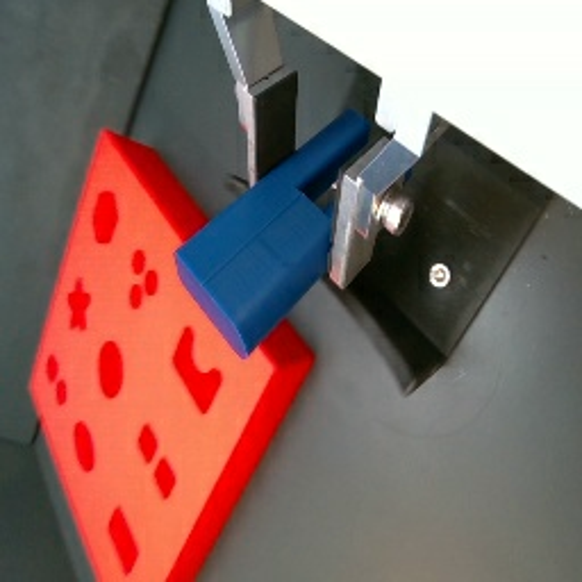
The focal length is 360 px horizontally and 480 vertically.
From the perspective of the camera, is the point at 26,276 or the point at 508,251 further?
the point at 26,276

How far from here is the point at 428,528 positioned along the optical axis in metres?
0.201

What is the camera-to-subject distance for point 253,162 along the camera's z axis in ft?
0.486

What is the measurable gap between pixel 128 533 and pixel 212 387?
0.455 feet

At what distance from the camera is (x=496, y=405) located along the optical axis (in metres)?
0.183

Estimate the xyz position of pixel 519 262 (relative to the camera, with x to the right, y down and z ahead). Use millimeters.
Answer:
(119, -12, 179)

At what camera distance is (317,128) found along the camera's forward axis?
0.244 meters

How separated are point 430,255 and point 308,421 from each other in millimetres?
115

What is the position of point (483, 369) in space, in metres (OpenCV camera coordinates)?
(0.105, 0.030, 0.187)

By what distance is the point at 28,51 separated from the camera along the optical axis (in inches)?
12.72

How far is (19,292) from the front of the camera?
0.400 metres

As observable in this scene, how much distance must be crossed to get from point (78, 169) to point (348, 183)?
352 mm

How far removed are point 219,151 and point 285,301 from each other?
0.640 ft

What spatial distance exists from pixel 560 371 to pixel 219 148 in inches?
9.99

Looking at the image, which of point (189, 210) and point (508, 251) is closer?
point (508, 251)

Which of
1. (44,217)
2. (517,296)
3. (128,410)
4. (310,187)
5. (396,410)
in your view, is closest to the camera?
(310,187)

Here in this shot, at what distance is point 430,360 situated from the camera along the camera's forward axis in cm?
16.7

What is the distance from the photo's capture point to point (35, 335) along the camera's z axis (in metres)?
0.421

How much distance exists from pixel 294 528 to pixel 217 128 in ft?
0.791

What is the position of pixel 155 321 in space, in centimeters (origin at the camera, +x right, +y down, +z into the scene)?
(-9.4, 1.6, 26.0)

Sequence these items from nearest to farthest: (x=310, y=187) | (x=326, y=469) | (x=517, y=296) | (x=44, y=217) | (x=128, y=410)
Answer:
1. (x=310, y=187)
2. (x=517, y=296)
3. (x=326, y=469)
4. (x=128, y=410)
5. (x=44, y=217)

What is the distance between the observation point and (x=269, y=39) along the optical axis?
0.433 feet

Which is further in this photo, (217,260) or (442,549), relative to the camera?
(442,549)
